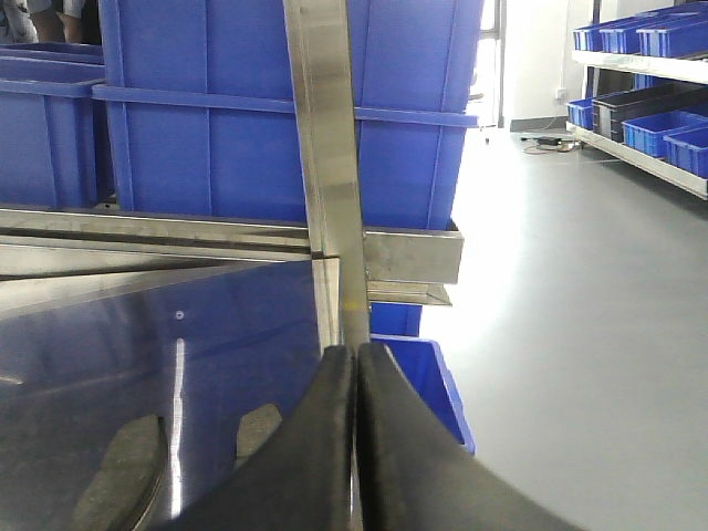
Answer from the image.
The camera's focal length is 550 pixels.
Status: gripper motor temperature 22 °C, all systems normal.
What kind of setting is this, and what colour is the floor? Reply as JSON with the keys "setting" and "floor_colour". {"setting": "indoor storage area with shelving", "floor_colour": "grey"}
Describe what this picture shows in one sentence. Blue plastic bins sit on metal shelving in an indoor storage area with a smooth grey floor, with more bins on a rack at the right and dark gripper parts at the bottom.
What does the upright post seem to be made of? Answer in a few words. Bare, shiny metal
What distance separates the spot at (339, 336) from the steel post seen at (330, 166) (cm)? Roughly 21.6 cm
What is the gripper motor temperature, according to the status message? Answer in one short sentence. The gripper motor temperature is 22 °C.
